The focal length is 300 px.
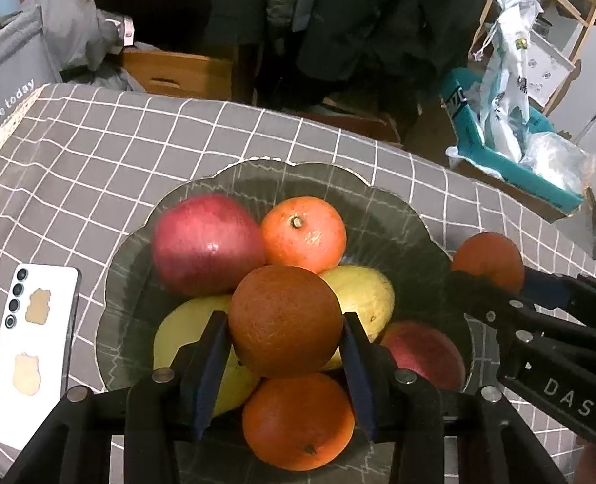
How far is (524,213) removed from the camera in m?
0.29

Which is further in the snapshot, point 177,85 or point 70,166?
point 177,85

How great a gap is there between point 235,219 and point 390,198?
0.12m

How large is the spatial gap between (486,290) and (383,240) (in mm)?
124

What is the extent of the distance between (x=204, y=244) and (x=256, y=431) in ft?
0.35

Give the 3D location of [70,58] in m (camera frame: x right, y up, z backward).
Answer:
(-0.460, 0.380, -0.393)

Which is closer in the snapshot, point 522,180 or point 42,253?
point 42,253

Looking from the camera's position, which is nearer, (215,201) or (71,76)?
(215,201)

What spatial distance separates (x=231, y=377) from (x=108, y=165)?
0.23 meters

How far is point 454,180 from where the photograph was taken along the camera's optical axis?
28.5cm

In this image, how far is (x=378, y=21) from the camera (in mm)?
424

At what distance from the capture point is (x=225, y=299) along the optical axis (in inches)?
6.44

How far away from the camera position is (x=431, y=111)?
530 millimetres

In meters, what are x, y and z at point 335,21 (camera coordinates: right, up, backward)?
(0.061, 0.326, -0.353)

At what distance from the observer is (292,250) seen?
193 millimetres

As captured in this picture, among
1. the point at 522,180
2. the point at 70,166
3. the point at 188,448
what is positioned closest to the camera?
the point at 188,448

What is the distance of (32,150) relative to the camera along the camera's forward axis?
225mm

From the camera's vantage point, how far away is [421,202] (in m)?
0.27

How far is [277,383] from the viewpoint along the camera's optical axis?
0.15m

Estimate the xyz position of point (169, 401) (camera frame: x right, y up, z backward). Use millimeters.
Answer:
(-33, -42, -65)

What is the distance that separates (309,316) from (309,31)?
0.45 meters

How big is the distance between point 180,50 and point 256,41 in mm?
307

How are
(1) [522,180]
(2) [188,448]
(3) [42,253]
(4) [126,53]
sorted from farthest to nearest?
(4) [126,53]
(1) [522,180]
(3) [42,253]
(2) [188,448]
